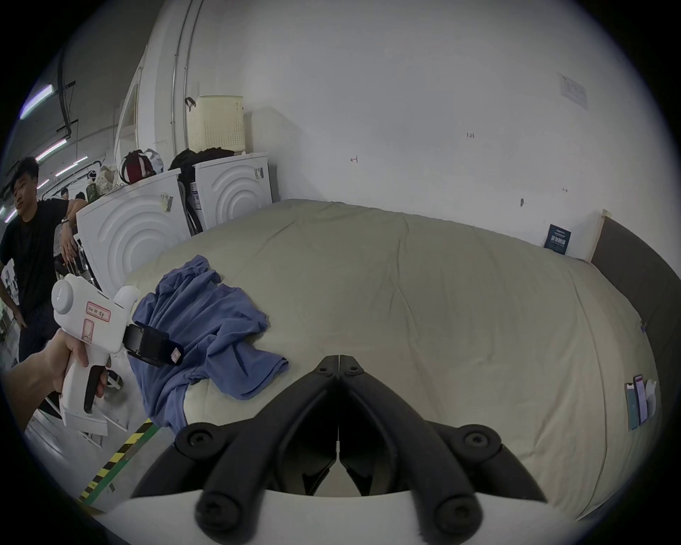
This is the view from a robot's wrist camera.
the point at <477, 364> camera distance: 10.0 in
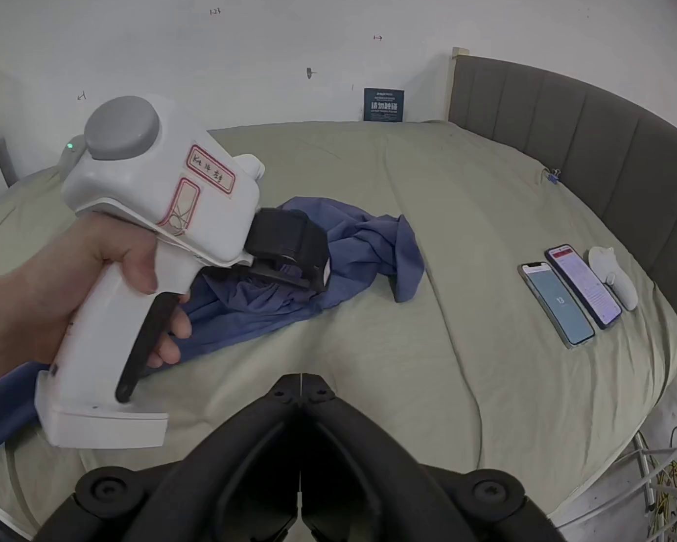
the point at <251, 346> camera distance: 9.9 in
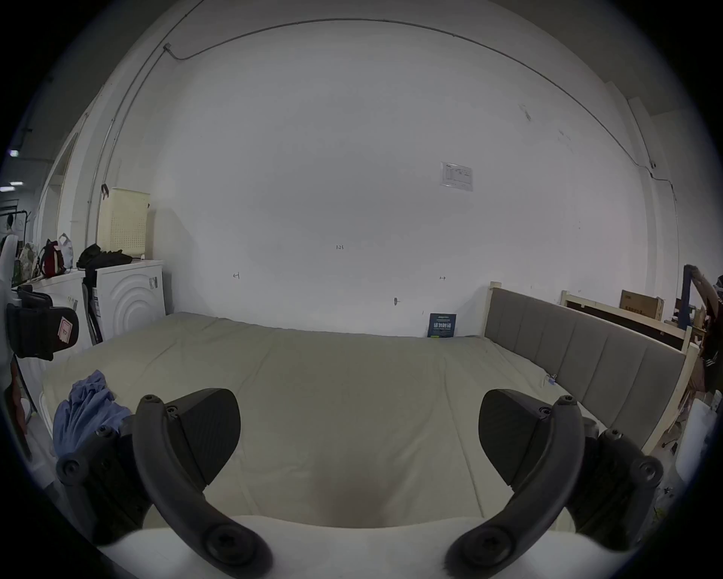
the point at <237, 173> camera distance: 42.7 in
